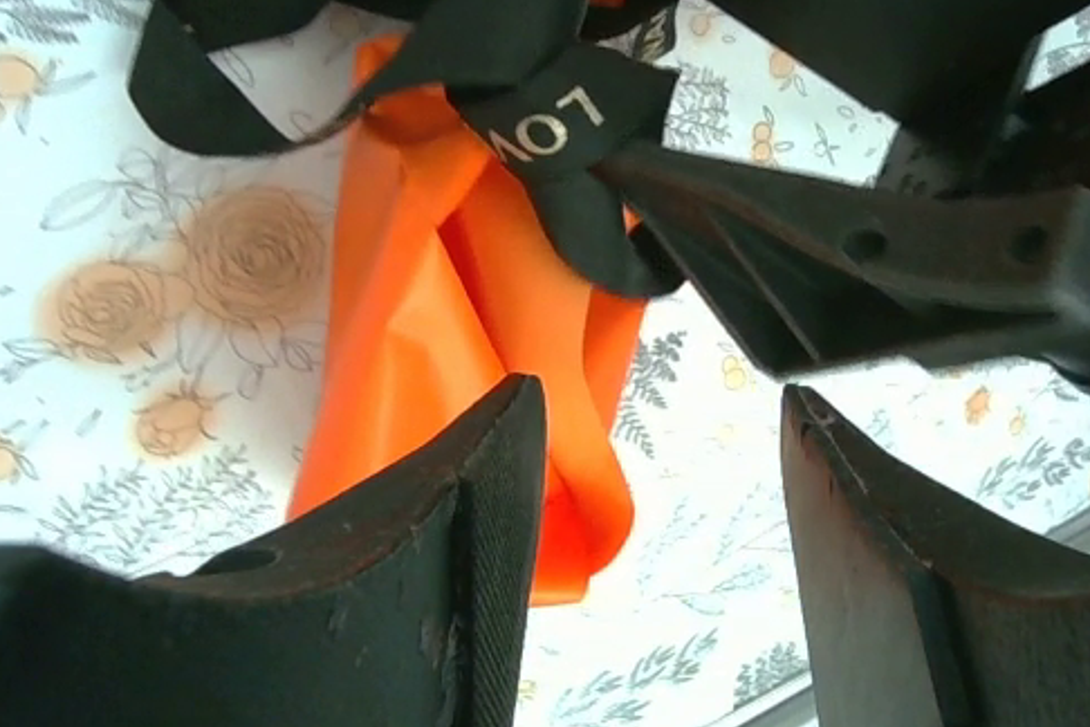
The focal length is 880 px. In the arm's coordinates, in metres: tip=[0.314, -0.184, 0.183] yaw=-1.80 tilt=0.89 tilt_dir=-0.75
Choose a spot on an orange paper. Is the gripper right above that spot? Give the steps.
Orange paper: at (454, 297)
Spot straight below the gripper: (494, 327)
Offset right in the picture ≈ -0.011 m
Offset up in the picture ≈ 0.010 m
Picture right, in the arm's axes = (cos(yaw), sin(yaw)) = (cos(-1.80), sin(-1.80)) = (-0.227, -0.974)
Picture up, in the arm's axes = (-sin(yaw), cos(yaw)) = (0.974, -0.227)
Move = offset right × picture right + offset up × picture up = -0.011 × (-0.227, -0.974) + 0.010 × (0.974, -0.227) = (0.012, 0.008) m
Target = tip + move = (0.314, -0.184) + (0.012, 0.008) = (0.326, -0.176) m
Length of the move = √(0.012² + 0.008²) = 0.014 m
Lined up (within 0.02 m)? 0.014 < 0.02, so yes
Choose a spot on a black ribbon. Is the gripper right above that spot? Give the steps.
Black ribbon: at (505, 32)
Spot straight below the gripper: (494, 327)
Offset right in the picture ≈ -0.003 m
Offset up in the picture ≈ 0.068 m
Picture right, in the arm's axes = (cos(yaw), sin(yaw)) = (cos(-1.80), sin(-1.80)) = (-0.227, -0.974)
Picture up, in the arm's axes = (-sin(yaw), cos(yaw)) = (0.974, -0.227)
Move = offset right × picture right + offset up × picture up = -0.003 × (-0.227, -0.974) + 0.068 × (0.974, -0.227) = (0.067, -0.013) m
Target = tip + move = (0.314, -0.184) + (0.067, -0.013) = (0.381, -0.197) m
Length of the move = √(0.067² + (-0.013)²) = 0.068 m
Lined up (within 0.02 m)? 0.068 ≥ 0.02, so no
